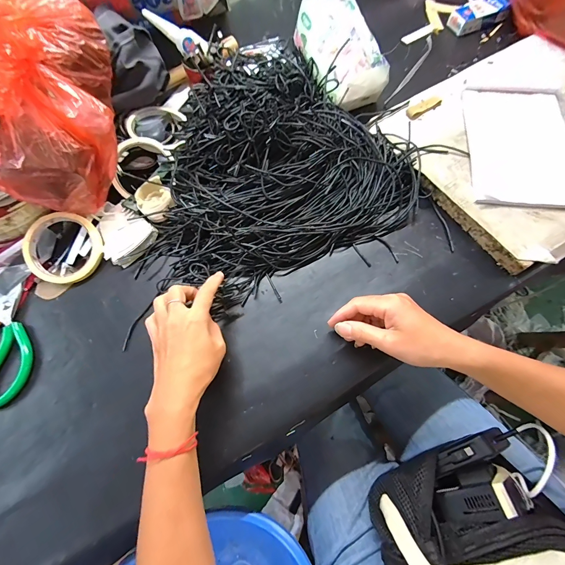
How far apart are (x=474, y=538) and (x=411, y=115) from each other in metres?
0.52

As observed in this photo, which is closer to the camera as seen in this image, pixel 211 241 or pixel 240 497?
pixel 211 241

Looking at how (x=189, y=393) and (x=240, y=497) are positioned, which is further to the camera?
(x=240, y=497)

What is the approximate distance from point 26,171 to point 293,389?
15.09 inches

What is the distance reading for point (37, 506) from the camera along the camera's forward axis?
0.978ft

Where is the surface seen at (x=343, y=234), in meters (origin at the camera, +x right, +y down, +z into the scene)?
(0.081, -0.062, 0.385)

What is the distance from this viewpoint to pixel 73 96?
331 mm

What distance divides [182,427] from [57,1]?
46.3cm

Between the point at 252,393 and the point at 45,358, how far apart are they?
0.26 metres

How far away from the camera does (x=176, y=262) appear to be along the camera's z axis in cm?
38.8

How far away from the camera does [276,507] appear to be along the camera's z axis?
82.6 cm

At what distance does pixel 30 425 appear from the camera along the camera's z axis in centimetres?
33.0

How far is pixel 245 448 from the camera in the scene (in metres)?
0.30

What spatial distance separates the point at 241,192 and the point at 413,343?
280 mm

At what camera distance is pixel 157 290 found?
378 millimetres

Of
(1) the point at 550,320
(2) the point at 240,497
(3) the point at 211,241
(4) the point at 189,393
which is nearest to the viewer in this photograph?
(4) the point at 189,393

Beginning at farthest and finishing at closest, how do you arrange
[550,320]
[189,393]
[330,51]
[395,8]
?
[550,320] > [395,8] > [330,51] > [189,393]

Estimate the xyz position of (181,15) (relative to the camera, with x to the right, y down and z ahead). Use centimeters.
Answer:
(-15.6, -41.2, 46.5)

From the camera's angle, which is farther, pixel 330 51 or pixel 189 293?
pixel 330 51

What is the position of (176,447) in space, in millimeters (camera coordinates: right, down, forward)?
(-90, 141, 248)

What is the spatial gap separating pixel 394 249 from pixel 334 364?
17.4 cm

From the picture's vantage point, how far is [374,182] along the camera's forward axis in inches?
15.75

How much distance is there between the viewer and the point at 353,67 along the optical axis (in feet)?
1.38
